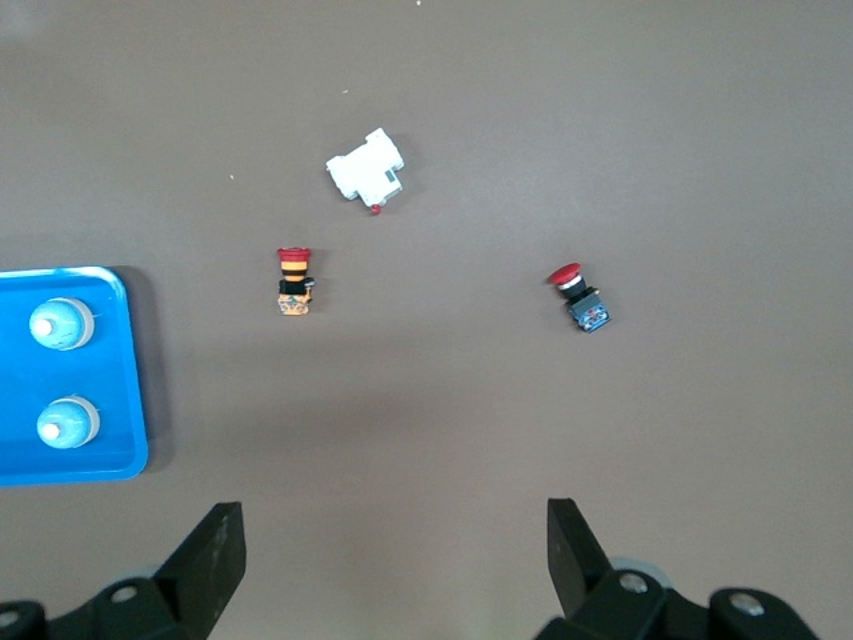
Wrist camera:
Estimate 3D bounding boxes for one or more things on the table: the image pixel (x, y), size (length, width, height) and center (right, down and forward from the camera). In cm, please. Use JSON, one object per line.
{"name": "small toy figure", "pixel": [584, 304], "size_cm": [8.1, 3.8, 3.3], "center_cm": [17.8, -2.7, 60.0]}

